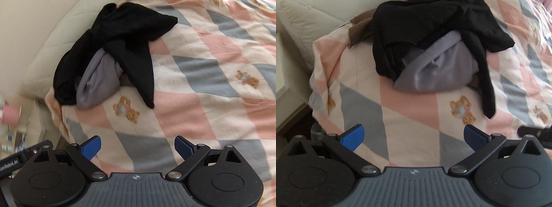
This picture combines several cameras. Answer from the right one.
Teleop here, how wide is the grey garment seen at [438, 72] so I can set the jaws? A rough figure will do.
=> About 10 cm.
distance the black garment seen at [427, 17] and the grey garment seen at [438, 72]
A rough figure will do.
=> About 12 cm.
